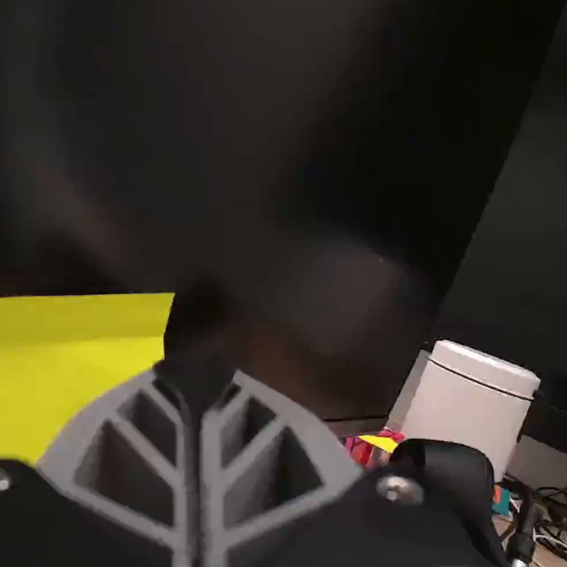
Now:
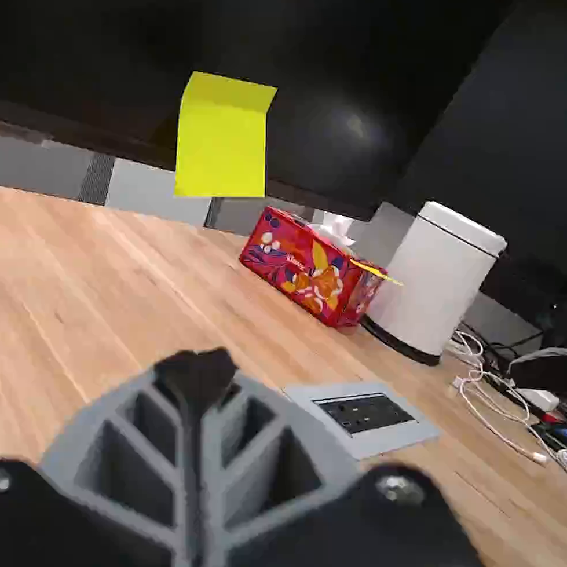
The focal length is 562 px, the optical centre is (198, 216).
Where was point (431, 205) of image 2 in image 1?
[442, 346]
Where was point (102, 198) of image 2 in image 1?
hidden
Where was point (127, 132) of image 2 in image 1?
out of view
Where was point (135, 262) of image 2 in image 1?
hidden
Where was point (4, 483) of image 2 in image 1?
on the gripper
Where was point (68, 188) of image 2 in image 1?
hidden
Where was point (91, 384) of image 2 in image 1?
out of view
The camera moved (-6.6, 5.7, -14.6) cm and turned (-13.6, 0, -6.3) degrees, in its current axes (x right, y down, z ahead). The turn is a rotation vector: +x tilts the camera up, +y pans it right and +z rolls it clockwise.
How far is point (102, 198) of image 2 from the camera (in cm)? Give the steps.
Match in image 1: hidden, so can't triangulate
Depth by eye ≈ 113.2 cm
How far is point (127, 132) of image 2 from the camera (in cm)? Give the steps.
Match in image 1: out of view, so can't triangulate
Depth by eye ≈ 30.2 cm
